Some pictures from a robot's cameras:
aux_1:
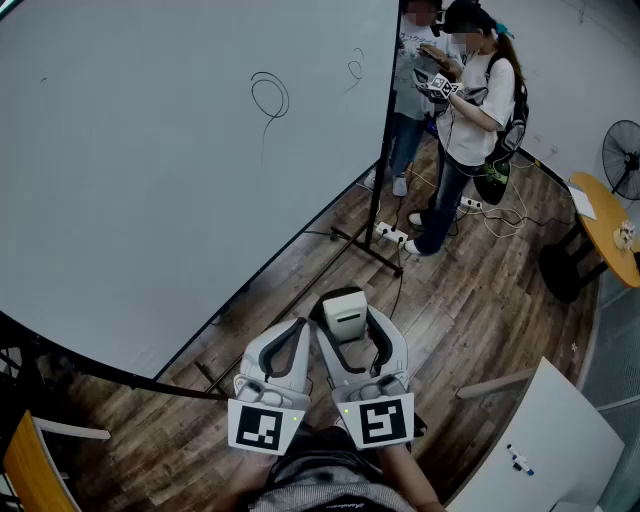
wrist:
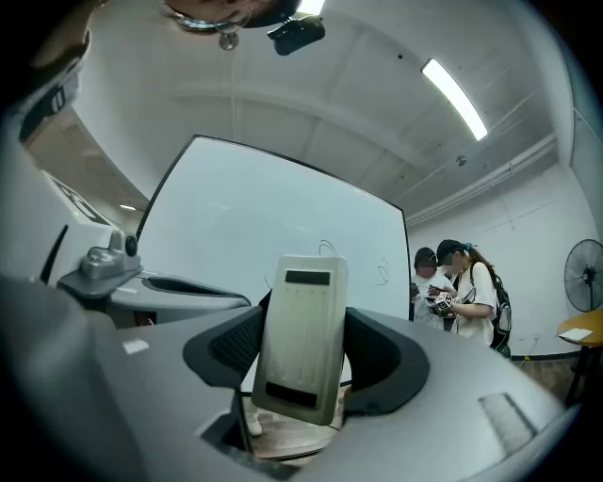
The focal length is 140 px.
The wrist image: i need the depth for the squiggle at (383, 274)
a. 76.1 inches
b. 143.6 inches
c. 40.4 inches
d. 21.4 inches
d.
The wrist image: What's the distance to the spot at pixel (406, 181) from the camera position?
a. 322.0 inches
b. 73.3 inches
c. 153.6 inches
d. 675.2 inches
b.
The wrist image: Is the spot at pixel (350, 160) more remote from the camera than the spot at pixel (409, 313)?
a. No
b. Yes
b.
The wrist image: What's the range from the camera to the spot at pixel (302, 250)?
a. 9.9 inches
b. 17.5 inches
b.
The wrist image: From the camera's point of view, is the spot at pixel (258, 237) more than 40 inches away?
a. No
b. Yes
a.
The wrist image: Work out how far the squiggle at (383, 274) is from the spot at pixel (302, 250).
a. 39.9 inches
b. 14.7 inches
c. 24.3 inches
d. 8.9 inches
b.
